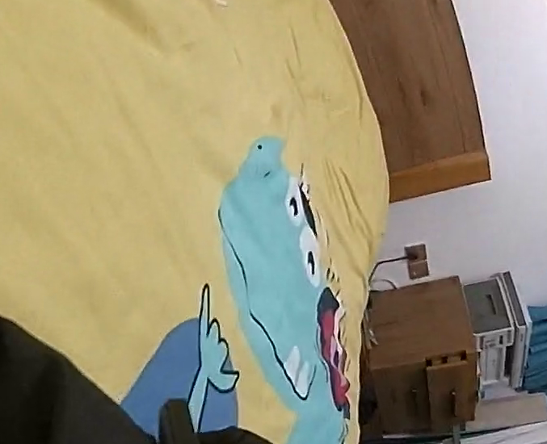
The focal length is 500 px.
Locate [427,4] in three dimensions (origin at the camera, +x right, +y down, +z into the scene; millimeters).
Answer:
(493, -639, 1340)

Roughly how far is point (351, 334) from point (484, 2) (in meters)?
1.14

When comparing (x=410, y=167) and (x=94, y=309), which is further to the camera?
(x=410, y=167)

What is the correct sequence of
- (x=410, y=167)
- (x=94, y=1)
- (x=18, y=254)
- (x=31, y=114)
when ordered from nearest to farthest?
1. (x=18, y=254)
2. (x=31, y=114)
3. (x=94, y=1)
4. (x=410, y=167)

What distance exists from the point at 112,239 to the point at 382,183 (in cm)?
125.7

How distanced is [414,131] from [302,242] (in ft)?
3.56

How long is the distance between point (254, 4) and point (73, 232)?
2.299ft

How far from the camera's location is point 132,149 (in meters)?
0.26

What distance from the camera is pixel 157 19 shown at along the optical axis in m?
0.34

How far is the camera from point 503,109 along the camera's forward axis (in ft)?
5.12

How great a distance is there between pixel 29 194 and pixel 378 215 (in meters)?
1.22

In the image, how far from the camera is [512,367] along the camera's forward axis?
187.3 cm

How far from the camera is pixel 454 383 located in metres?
1.72

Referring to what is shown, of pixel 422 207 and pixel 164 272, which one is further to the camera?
pixel 422 207

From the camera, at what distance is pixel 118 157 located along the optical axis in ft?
0.79

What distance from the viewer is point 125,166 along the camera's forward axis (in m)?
0.24

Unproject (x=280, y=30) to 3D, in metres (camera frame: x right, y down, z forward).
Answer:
(0.032, -0.370, 0.923)

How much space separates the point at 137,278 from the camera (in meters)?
0.23

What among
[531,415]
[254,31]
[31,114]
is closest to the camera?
[31,114]

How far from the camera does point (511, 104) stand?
1.55 metres

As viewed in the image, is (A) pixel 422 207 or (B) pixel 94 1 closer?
(B) pixel 94 1

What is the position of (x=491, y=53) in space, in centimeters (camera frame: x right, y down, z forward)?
(74.2, -54.7, 145.5)

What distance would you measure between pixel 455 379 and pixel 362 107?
1054mm
